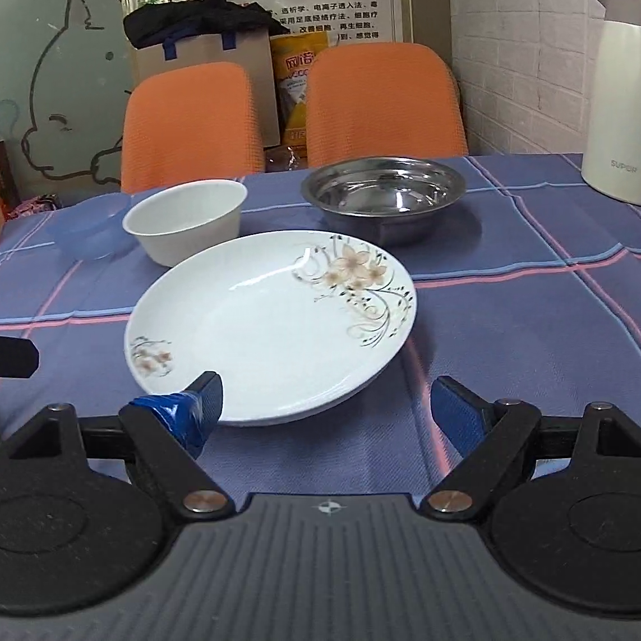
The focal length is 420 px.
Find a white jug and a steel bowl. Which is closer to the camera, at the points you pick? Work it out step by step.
White jug: at (639, 97), depth ≈ 33.1 cm
Steel bowl: at (349, 196), depth ≈ 39.3 cm
Depths: 33.1 < 39.3
Closer: white jug
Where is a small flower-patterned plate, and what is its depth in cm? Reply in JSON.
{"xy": [296, 318], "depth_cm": 27.6}
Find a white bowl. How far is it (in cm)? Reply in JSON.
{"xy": [171, 216], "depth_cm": 38.8}
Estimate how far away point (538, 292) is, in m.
0.276
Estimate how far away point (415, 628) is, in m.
0.033
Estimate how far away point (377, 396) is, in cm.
21.5
